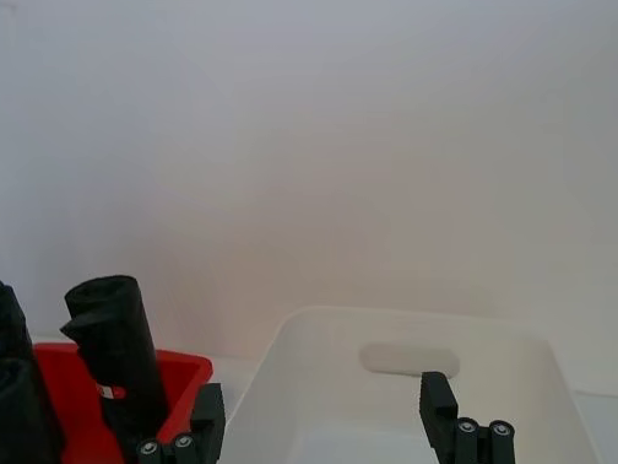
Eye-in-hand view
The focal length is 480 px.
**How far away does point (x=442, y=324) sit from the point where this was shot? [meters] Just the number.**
0.358

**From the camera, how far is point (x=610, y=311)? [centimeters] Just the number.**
40.6

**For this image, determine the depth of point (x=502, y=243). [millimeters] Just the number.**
403

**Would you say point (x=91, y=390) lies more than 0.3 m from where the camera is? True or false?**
true

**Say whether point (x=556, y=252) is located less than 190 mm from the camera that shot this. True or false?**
false

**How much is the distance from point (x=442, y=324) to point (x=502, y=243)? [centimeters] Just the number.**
9.8

